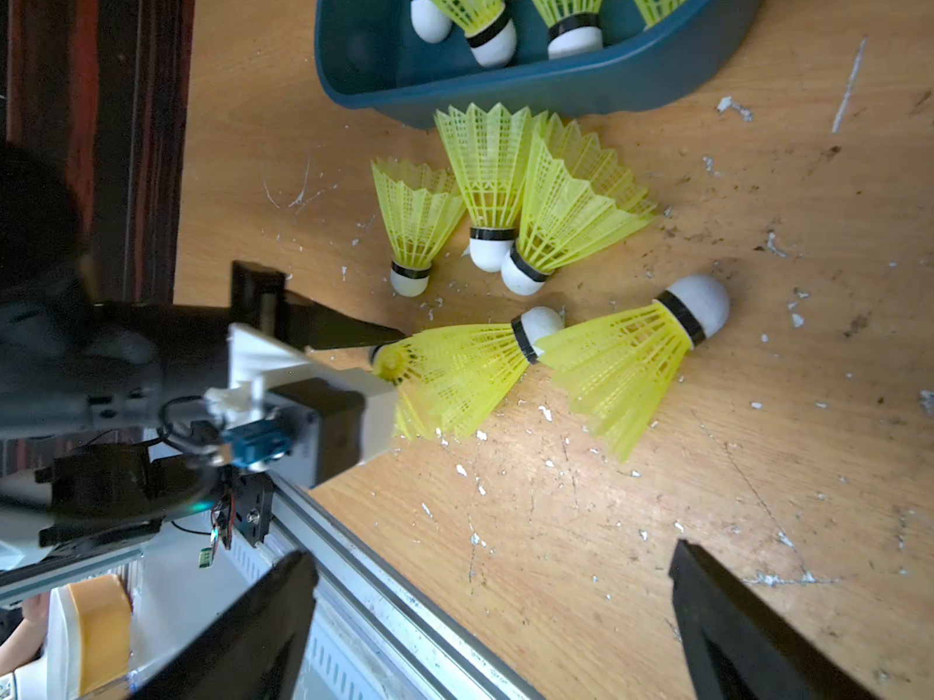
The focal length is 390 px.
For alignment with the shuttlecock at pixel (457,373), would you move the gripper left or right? That's left.
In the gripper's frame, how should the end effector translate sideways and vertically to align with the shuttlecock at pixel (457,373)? Go 0.6 in left and 1.0 in down.
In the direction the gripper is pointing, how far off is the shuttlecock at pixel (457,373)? About 5.2 in, forward only.
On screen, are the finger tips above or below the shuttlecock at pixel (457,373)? The finger tips appear below the shuttlecock at pixel (457,373) in the 2D image.
